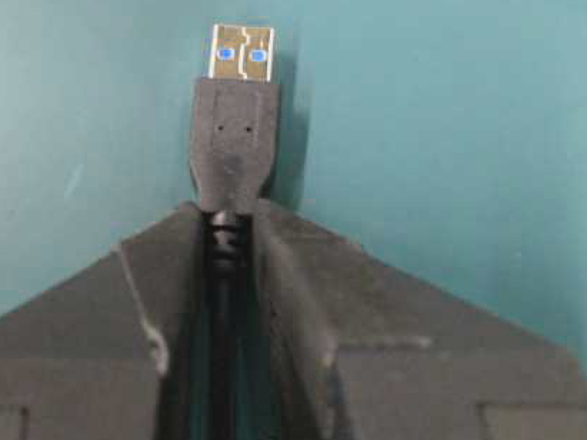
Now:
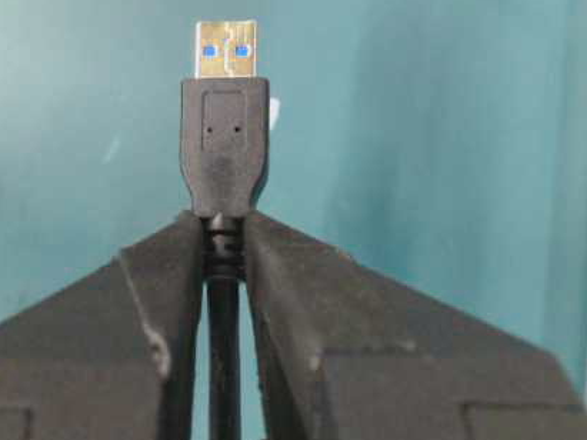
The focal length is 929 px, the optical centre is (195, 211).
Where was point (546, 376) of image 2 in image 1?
on the gripper
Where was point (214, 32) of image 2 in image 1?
moved
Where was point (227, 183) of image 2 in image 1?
moved
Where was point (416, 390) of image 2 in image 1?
on the gripper
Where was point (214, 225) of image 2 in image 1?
moved
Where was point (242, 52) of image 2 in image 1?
moved
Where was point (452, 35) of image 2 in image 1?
out of view
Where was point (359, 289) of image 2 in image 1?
on the gripper
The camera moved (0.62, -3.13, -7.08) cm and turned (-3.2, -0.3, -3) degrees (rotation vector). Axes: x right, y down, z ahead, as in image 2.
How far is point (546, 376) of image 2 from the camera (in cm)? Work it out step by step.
Same point in image 1: it moves with the camera, so can't triangulate
Depth by eye: about 7.8 cm
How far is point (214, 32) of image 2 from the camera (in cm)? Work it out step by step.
Same point in image 1: it moved, so can't triangulate
Depth by eye: about 16.2 cm
